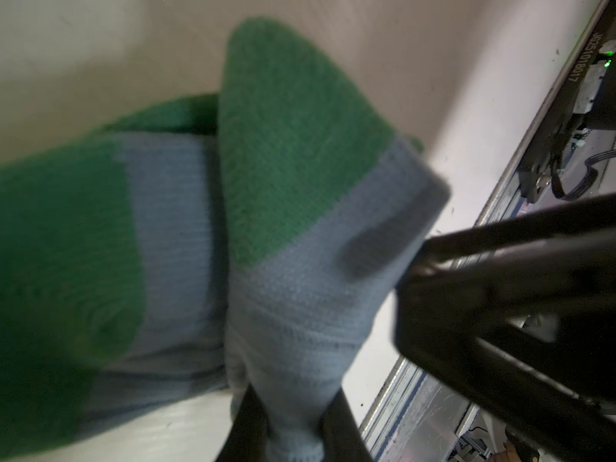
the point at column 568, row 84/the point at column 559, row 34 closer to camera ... The point at column 559, row 34
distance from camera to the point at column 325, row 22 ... 78 millimeters
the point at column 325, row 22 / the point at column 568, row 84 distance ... 263 millimeters
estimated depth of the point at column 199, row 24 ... 59 millimeters
